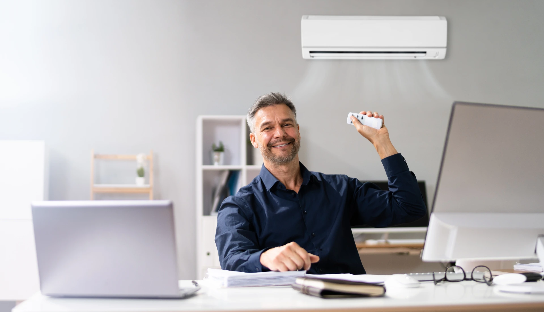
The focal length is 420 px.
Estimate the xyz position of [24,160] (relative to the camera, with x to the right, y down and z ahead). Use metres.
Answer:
(-1.82, 0.03, 3.12)

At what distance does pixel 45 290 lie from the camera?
3.07ft

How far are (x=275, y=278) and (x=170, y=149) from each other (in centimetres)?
269

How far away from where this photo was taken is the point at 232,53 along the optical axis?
12.1 feet

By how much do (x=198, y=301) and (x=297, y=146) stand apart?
1.09m

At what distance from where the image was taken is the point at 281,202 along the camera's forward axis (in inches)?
67.8

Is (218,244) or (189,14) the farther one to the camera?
(189,14)

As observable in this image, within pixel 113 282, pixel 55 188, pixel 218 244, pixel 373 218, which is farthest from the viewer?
pixel 55 188

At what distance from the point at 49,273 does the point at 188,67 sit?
9.59 feet

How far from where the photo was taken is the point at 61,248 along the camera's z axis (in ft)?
2.98

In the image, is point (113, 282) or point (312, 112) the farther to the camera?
point (312, 112)

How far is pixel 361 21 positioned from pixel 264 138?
7.24 feet

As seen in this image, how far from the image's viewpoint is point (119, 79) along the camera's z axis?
3.60m

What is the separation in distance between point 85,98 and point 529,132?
3.39 meters

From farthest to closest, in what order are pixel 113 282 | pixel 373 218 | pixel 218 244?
pixel 373 218 → pixel 218 244 → pixel 113 282

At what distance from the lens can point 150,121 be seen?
360 cm

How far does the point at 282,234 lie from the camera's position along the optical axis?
5.43 ft

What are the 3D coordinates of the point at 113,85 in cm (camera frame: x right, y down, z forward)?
(-135, -59, 359)

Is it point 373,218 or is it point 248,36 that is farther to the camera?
point 248,36

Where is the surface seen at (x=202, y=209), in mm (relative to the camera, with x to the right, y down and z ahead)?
(-539, 416, 3299)

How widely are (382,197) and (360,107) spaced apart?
213cm

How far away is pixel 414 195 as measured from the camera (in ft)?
5.39

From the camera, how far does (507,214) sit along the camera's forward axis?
1.02 m
